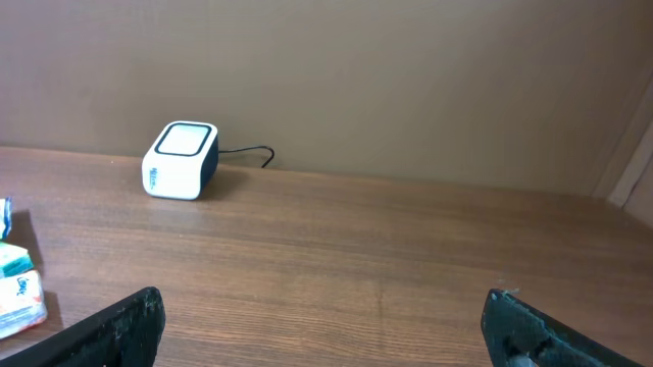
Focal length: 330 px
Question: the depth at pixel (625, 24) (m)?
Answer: 0.530

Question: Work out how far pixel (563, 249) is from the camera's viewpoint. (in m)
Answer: 0.470

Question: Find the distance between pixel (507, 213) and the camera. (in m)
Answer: 0.555

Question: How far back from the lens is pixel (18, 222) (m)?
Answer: 0.418

